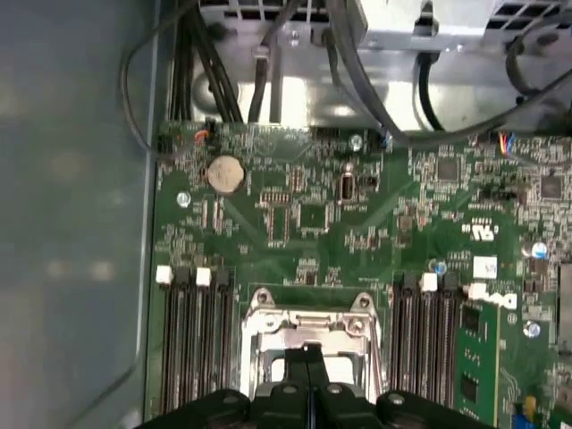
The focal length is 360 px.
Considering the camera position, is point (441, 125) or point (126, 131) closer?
point (126, 131)

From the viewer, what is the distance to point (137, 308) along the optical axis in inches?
7.37

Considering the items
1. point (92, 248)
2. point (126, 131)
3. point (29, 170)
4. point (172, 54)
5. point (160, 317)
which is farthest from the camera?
point (172, 54)

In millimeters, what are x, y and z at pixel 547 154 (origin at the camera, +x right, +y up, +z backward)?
(147, 36, -196)

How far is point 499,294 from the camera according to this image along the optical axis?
0.193m

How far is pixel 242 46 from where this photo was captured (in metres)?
0.217

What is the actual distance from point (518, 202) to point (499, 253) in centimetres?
3.1

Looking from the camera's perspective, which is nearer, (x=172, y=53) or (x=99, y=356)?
(x=99, y=356)

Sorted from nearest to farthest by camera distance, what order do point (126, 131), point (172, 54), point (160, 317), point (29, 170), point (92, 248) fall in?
point (29, 170) → point (92, 248) → point (126, 131) → point (160, 317) → point (172, 54)

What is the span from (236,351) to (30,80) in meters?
0.152

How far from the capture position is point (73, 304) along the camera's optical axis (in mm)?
130

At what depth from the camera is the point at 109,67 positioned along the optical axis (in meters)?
0.148

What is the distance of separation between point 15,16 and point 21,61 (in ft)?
0.037

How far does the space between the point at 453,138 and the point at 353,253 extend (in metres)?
0.081

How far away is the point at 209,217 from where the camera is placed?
0.647 feet

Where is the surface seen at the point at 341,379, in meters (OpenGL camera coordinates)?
(0.030, -0.084, -0.184)

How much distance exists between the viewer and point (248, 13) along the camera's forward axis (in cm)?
20.0

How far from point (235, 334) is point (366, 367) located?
0.239ft

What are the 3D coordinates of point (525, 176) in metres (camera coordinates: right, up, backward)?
(0.134, 0.023, -0.195)

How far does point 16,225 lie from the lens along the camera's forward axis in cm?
10.1

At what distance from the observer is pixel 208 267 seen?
0.194m

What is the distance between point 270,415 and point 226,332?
4.19 inches
